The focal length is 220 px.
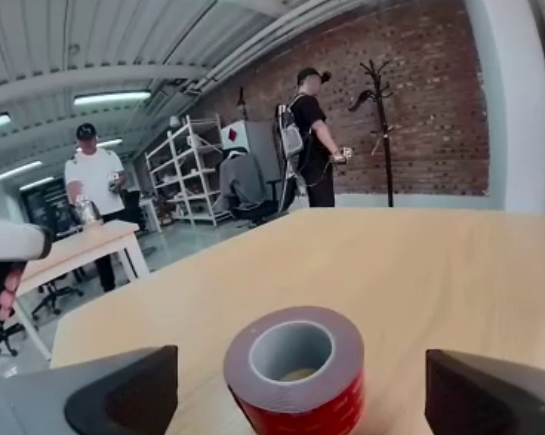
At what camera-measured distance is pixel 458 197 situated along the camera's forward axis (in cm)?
183.7

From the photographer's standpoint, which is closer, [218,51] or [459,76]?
[459,76]

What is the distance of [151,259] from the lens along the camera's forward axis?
9.920 ft

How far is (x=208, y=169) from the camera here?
4108 millimetres

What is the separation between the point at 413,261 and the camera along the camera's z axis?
0.23 m

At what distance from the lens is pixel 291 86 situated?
285.7cm

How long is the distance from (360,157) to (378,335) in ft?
8.76

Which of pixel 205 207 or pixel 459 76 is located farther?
pixel 205 207

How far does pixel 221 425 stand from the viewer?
0.10 metres

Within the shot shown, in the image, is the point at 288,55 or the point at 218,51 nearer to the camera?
the point at 288,55

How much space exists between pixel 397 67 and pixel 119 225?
2.72 meters

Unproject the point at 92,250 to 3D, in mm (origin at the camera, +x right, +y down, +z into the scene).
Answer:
(-722, 114, 775)

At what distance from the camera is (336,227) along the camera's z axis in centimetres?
40.8

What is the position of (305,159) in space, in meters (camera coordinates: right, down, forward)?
(0.261, -0.472, 1.772)

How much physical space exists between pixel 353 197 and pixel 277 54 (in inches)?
88.33

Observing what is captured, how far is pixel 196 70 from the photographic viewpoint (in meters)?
3.60

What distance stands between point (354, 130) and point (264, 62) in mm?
1745
